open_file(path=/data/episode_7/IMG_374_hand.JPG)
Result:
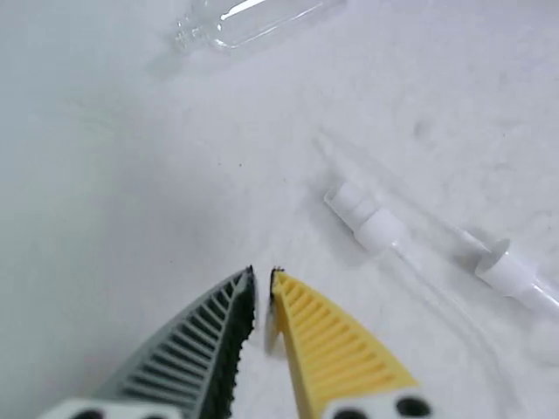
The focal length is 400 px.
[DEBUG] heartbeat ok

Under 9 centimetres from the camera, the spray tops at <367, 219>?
No.
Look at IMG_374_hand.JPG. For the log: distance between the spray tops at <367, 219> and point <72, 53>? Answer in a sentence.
Measured in 3D, the distance from the spray tops at <367, 219> to point <72, 53> is 18.7 centimetres.
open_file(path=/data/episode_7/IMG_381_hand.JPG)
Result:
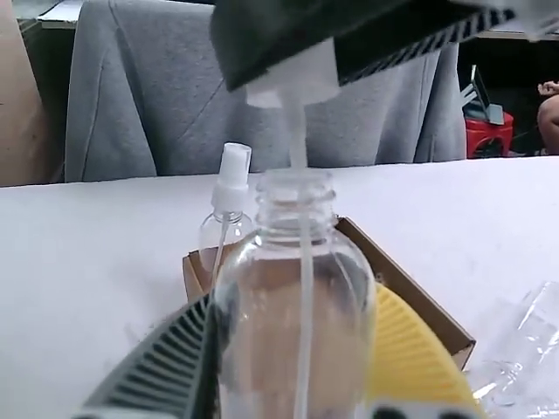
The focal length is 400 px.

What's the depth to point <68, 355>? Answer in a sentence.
Point <68, 355> is at a depth of 26.4 centimetres.
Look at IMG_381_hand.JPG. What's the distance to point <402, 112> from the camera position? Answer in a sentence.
The depth of point <402, 112> is 52.4 centimetres.
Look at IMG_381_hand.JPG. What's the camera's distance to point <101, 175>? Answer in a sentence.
The scene depth at point <101, 175> is 51.0 centimetres.
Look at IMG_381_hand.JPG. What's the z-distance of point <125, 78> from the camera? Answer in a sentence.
The estimated depth of point <125, 78> from the camera is 46.3 centimetres.
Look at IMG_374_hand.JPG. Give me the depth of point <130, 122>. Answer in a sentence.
Point <130, 122> appears at a camera distance of 21.5 centimetres.
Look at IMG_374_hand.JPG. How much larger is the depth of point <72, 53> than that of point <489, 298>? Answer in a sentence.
The depth gap between point <489, 298> and the farther point <72, 53> is 3.6 centimetres.
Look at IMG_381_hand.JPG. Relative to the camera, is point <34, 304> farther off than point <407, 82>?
No.
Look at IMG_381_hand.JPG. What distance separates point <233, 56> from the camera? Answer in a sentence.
The camera sees point <233, 56> at a depth of 8.5 centimetres.
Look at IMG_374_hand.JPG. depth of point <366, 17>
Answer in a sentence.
In camera coordinates, point <366, 17> has a depth of 22.5 centimetres.
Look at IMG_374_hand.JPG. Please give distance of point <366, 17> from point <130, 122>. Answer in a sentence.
The Euclidean distance from point <366, 17> to point <130, 122> measures 14.4 centimetres.
